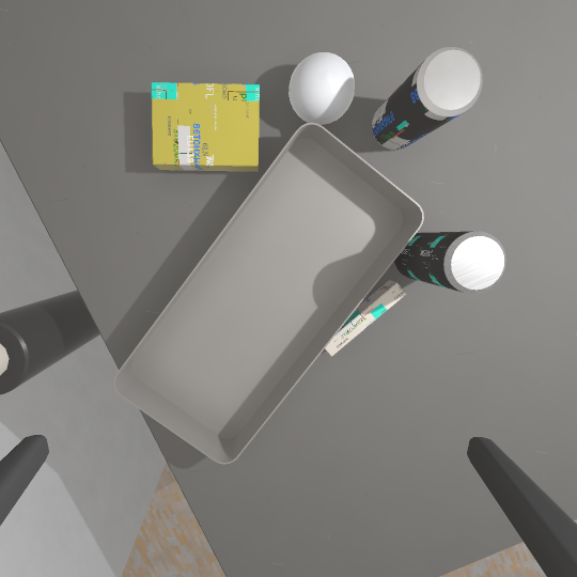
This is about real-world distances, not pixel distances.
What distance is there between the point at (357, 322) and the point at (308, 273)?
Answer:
About 8 cm
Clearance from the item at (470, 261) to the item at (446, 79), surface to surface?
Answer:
About 9 cm
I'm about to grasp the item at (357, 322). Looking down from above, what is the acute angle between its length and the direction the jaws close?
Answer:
About 41 degrees
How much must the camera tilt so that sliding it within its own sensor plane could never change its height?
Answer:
About 9 degrees
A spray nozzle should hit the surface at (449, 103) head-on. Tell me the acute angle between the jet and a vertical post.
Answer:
About 0 degrees
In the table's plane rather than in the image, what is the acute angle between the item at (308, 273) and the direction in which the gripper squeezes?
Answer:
About 53 degrees
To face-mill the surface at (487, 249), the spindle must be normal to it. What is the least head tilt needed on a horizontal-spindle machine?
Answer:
About 90 degrees
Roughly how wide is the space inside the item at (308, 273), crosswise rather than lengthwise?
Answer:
About 16 cm
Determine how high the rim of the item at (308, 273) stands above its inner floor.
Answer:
About 5 cm
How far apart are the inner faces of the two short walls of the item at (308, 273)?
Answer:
About 34 cm
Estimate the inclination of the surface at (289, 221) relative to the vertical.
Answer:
About 90 degrees
